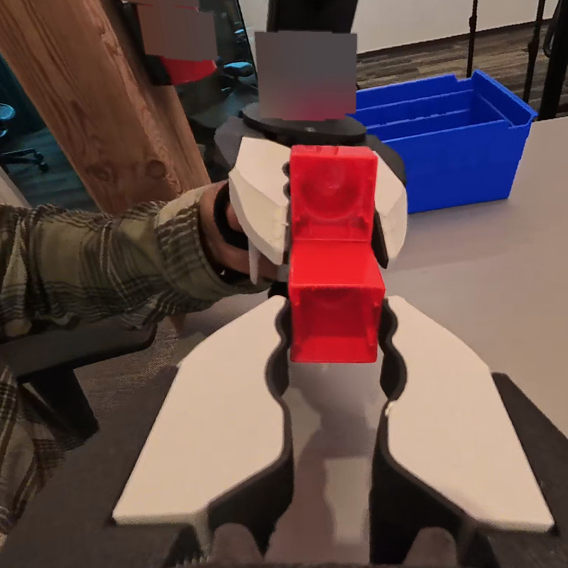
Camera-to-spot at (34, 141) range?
158.3 in.
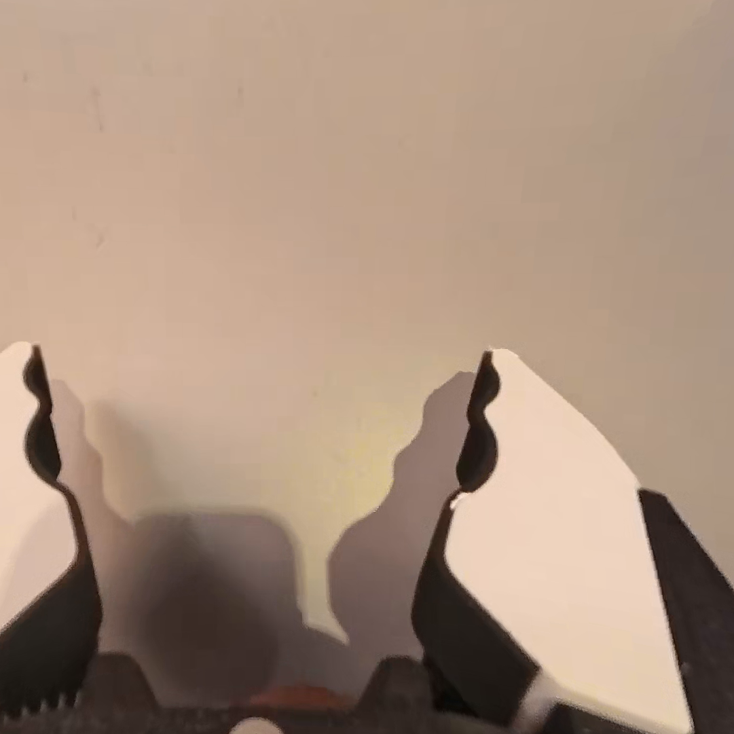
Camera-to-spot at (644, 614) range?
2.9 in.
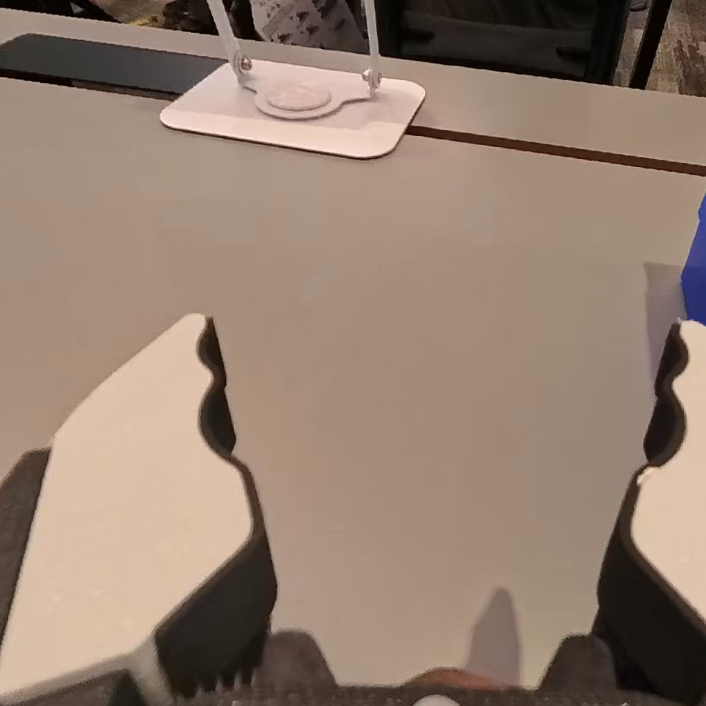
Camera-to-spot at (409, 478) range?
11.0 in.
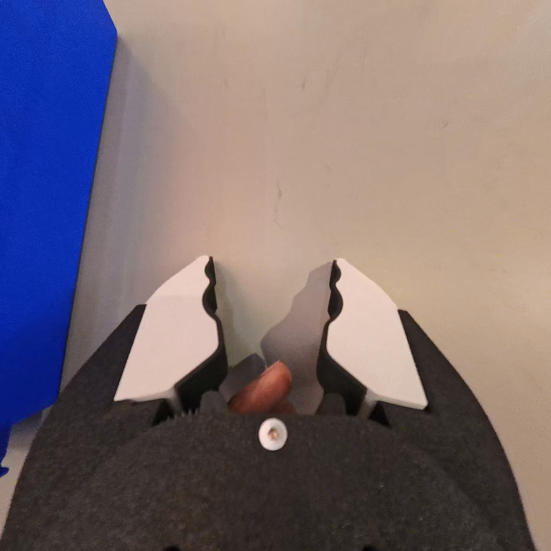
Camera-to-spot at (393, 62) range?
6.8 in.
